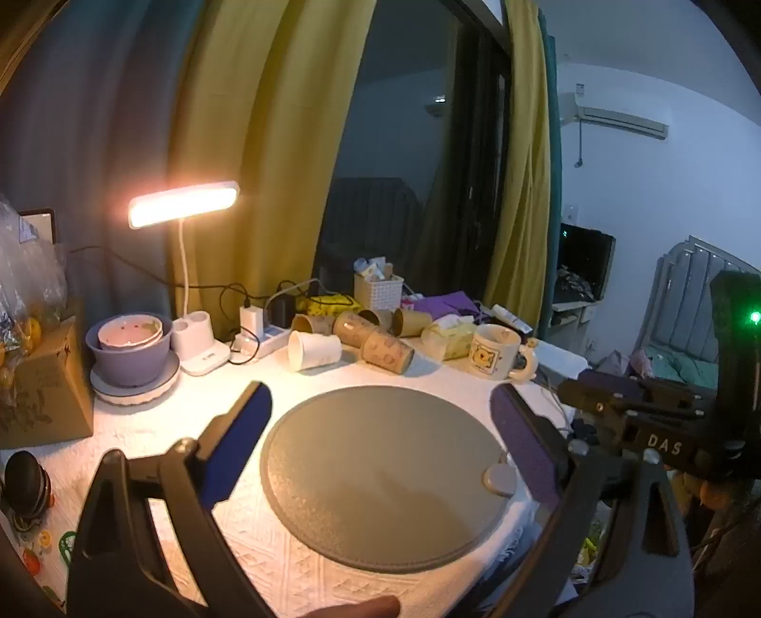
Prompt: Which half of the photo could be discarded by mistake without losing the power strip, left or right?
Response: right

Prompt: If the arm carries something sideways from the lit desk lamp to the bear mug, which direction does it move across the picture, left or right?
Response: right

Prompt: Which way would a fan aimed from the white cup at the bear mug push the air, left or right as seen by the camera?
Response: right

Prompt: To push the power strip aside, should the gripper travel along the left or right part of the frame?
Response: left

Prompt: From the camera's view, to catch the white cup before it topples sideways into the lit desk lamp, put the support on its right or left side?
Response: left

